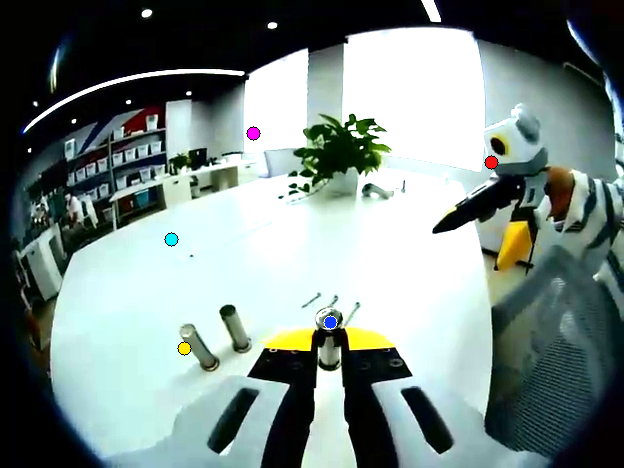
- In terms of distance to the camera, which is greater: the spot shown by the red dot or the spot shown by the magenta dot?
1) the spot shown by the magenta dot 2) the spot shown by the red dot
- 1
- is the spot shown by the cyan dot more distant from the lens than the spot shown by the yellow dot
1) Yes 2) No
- 1
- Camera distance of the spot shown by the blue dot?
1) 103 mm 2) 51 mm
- 1
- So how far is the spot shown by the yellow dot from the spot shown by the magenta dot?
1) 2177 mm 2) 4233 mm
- 2
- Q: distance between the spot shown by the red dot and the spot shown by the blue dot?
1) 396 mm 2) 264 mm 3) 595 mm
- 2
